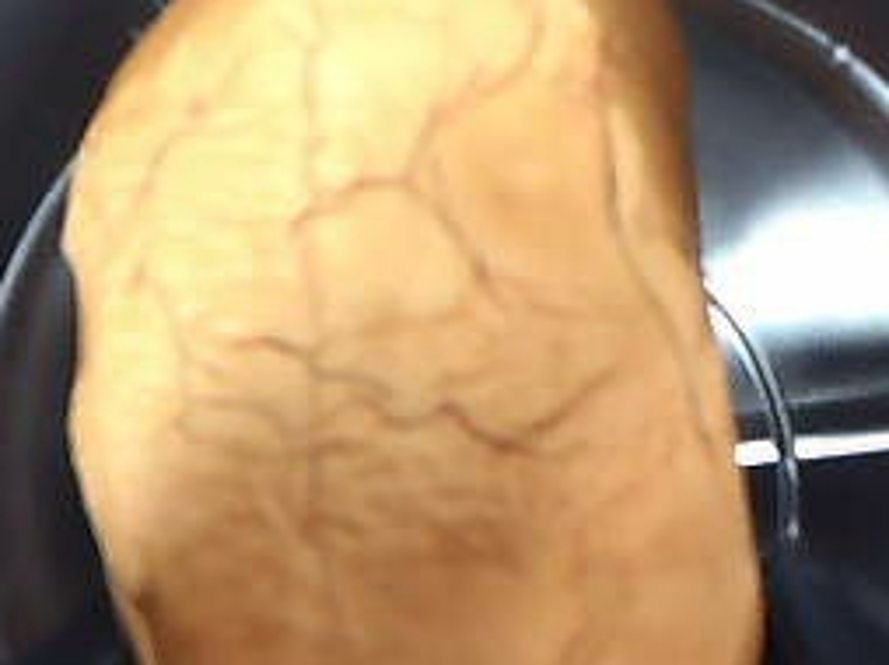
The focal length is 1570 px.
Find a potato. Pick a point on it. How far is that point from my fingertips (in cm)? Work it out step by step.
Where the fingertips would meet: at (460, 621), depth: about 12.3 cm
Potato: at (414, 439), depth: about 10.4 cm
Ahead = object depth - fingertip depth = 10.4 - 12.3 = -1.9 cm
Right of the fingertips: about -0.3 cm
Down from the fingertips: about -1.7 cm
Distance = sqrt(ahead^2 + right^2 + down^2) = sqrt((-1.9)^2 + (-0.3)^2 + (-1.7)^2) = 2.6 cm
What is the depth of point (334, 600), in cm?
10.4
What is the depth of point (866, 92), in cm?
17.1
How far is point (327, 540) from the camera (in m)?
0.104
